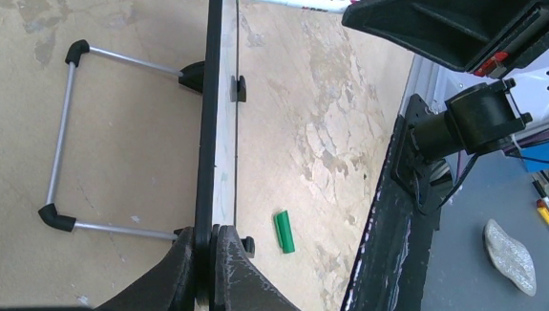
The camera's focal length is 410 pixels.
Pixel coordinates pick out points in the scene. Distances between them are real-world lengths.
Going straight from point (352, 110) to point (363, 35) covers 16.7 cm.
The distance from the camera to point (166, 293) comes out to 8.6 cm.
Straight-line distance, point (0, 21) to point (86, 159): 12.2 cm.
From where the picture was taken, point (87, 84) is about 32.4 cm away.
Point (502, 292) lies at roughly 67.9 cm from the camera.
